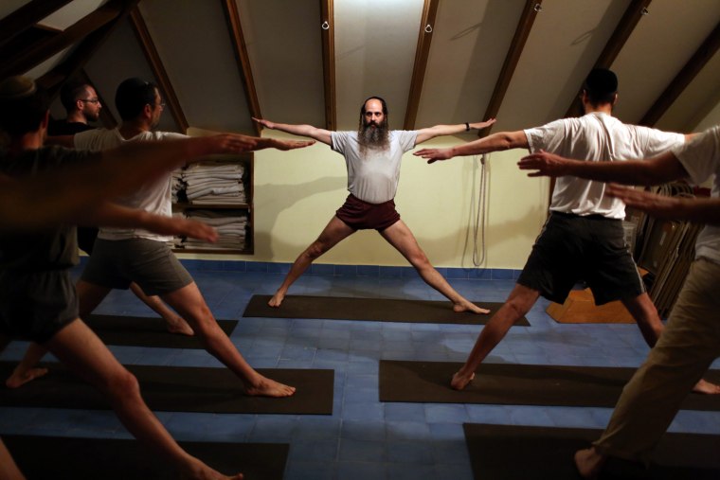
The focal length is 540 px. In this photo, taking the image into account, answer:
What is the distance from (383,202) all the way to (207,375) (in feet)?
5.66

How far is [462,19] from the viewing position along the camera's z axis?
3828 millimetres

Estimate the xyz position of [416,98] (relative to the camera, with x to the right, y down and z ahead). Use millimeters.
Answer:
(448, -1123, 4328)

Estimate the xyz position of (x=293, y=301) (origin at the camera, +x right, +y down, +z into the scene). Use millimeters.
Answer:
(-518, 477, 4219)

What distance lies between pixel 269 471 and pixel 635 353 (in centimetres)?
244

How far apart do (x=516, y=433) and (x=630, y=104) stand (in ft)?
10.4

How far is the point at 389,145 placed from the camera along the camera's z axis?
3.97 metres

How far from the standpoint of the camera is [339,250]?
5062mm

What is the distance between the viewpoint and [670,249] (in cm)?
393

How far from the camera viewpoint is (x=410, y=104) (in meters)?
4.40

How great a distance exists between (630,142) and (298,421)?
2039 mm

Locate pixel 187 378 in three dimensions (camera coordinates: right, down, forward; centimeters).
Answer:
(-94, 75, 295)

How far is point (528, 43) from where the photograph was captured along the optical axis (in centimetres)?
393

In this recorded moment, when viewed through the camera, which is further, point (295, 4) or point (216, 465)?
point (295, 4)

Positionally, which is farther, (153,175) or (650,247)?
(650,247)

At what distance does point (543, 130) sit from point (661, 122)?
273 centimetres

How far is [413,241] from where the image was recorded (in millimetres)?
3947

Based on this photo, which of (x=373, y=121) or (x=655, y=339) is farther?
(x=373, y=121)

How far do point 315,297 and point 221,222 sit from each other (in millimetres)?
1331

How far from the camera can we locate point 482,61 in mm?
4125

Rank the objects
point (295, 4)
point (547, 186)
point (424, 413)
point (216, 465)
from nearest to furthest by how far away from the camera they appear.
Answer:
point (216, 465) → point (424, 413) → point (295, 4) → point (547, 186)

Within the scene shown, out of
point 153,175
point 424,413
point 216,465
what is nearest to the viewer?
point 153,175

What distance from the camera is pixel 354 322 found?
12.6ft
